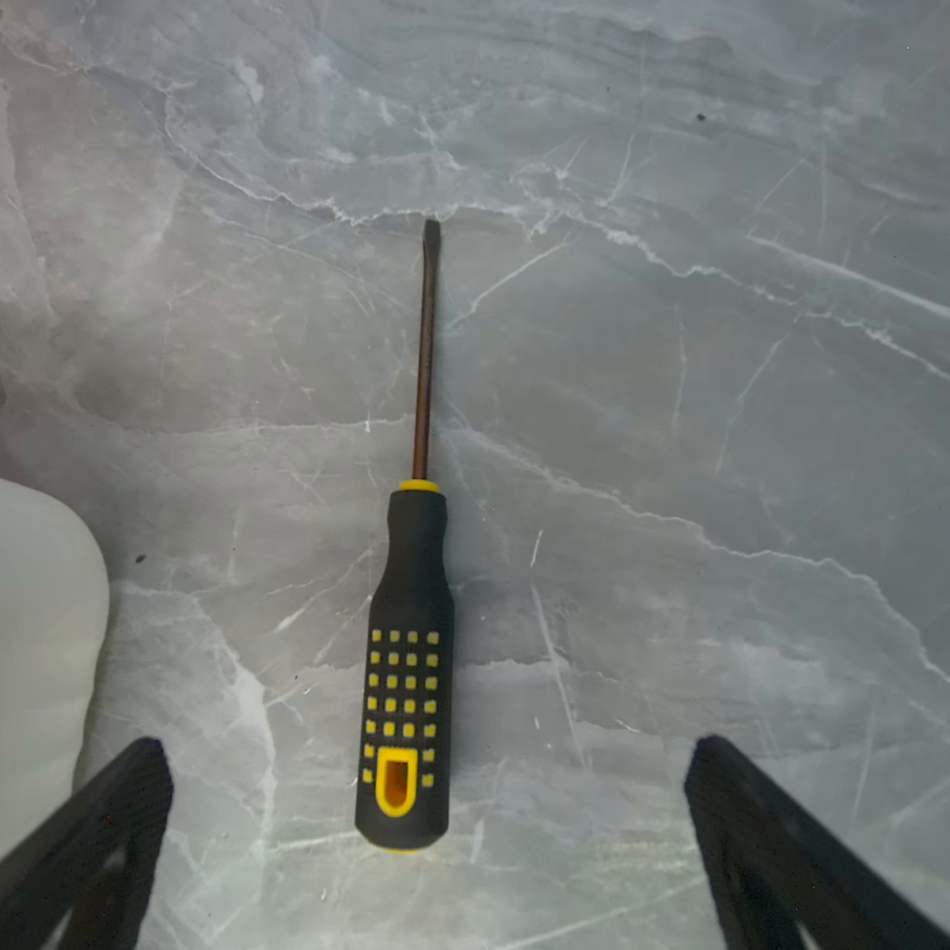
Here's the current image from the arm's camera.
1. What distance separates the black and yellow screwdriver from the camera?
0.14 m
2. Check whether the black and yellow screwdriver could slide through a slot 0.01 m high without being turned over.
no
